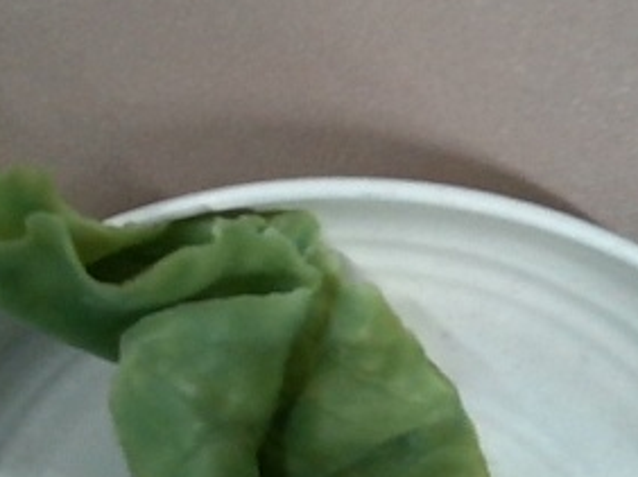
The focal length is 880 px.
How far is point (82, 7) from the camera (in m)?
0.15
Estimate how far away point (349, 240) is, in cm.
13.9
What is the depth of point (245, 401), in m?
0.13
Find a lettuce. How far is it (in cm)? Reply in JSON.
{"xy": [272, 387], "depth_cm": 13.0}
